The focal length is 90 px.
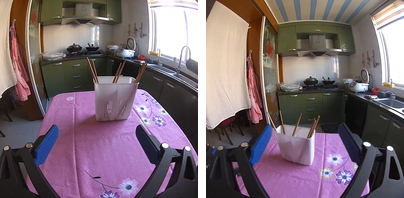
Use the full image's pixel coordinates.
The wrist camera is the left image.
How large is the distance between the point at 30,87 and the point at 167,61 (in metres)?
2.00

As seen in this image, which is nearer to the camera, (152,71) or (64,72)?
(152,71)

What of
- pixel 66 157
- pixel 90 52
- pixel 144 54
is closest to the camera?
pixel 66 157

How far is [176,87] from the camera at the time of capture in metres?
0.65

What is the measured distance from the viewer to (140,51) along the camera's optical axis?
1.54 m

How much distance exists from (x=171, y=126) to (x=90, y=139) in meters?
0.35

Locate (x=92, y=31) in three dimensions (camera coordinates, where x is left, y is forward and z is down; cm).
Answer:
(14.8, 185.1, -162.6)

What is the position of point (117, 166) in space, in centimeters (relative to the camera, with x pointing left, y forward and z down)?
(-5.0, 20.4, 18.1)

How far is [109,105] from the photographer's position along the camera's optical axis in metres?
0.31

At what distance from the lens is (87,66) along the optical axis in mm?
1727

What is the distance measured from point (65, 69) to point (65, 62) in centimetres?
11.8

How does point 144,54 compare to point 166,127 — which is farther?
point 144,54

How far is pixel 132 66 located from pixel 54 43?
67.30 inches

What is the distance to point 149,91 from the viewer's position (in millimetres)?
1013

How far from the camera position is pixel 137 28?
139.6 cm

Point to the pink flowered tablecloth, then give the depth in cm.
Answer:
(97, 146), 26.1 cm

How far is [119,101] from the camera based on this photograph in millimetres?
308

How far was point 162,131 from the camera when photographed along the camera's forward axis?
0.966ft

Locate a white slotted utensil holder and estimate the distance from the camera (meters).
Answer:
[115,99], 0.300 meters
